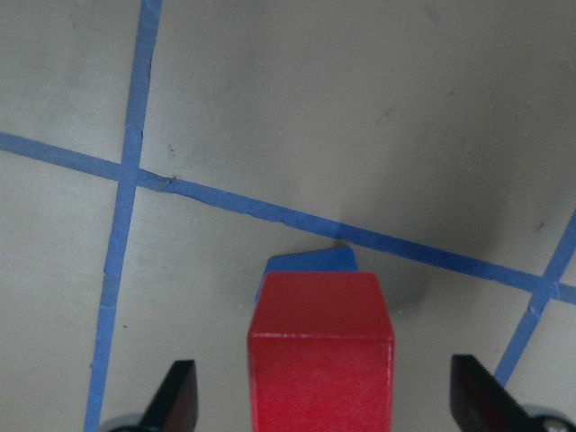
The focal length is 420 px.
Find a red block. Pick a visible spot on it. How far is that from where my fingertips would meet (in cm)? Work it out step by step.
Where the fingertips would meet: at (320, 366), depth ≈ 16.0 cm
Red block: at (320, 337), depth ≈ 13.4 cm
Forward = object depth − fingertip depth = 13.4 − 16.0 = -2.6 cm
Right of the fingertips ≈ -0.2 cm
Down from the fingertips ≈ -1.9 cm
Straight-line distance = √(forward² + right² + down²) = √((-2.6)² + (-0.2)² + (-1.9)²) = 3.2 cm
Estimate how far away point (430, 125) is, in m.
0.209
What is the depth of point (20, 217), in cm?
23.8
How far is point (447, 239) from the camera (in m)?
0.225
